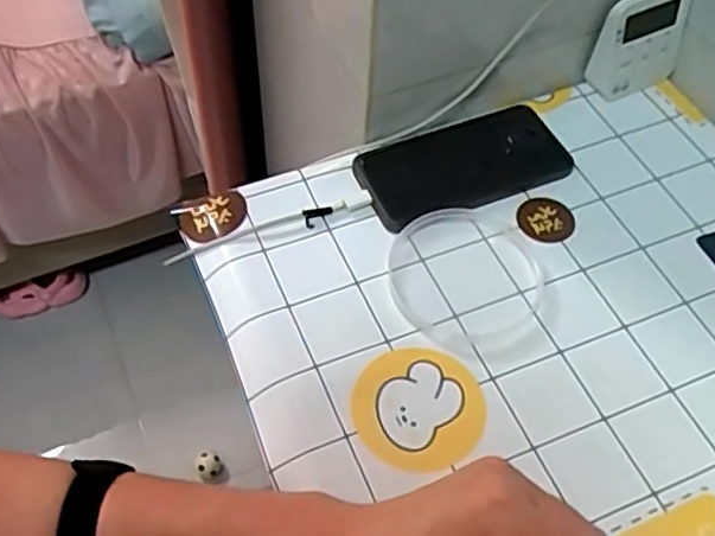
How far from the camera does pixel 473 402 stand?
1.475 feet

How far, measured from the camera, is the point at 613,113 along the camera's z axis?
605 millimetres

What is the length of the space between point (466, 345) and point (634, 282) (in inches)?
5.21

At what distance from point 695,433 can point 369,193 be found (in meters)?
0.258

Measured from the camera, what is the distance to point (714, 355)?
47.5cm

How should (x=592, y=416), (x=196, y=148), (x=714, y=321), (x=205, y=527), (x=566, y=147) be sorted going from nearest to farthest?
(x=205, y=527) → (x=592, y=416) → (x=714, y=321) → (x=566, y=147) → (x=196, y=148)

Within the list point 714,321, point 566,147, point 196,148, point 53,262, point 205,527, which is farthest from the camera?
point 53,262

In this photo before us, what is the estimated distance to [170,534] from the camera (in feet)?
1.149

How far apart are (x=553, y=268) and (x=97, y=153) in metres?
0.756

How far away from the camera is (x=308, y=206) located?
0.517 meters

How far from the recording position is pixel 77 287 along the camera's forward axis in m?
1.348

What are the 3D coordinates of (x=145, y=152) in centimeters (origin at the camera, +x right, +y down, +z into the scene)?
(-31.2, -17.0, 106.8)

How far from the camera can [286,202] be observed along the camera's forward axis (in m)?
0.527

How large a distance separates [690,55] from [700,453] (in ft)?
1.112

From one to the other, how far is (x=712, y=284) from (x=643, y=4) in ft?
0.721

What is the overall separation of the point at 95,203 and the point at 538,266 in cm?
78.8

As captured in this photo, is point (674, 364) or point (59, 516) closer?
point (59, 516)

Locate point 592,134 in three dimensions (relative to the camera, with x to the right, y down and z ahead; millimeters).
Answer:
(184, -105, 587)

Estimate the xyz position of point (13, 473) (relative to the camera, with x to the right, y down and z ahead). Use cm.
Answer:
(-17.4, 10.4, 36.6)

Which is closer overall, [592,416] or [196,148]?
[592,416]

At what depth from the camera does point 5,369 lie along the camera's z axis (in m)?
1.355

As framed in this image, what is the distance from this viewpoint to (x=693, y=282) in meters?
0.508

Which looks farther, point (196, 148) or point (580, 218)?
point (196, 148)
